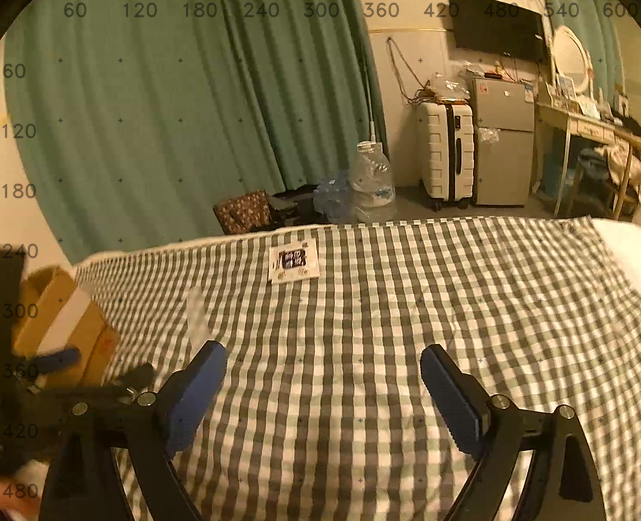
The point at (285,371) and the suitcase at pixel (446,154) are 1.366m apart.
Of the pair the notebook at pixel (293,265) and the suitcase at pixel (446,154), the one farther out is the suitcase.
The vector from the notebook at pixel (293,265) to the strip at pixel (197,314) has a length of 0.130m.
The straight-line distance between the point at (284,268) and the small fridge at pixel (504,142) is 1.406m.
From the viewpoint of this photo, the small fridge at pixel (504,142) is 1.050m away.
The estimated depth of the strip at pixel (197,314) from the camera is 0.283m.
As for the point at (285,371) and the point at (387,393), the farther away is the point at (285,371).
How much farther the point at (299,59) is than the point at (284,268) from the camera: 1.058m.
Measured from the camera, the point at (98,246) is 0.641m away.
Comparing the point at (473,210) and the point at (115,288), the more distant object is the point at (473,210).
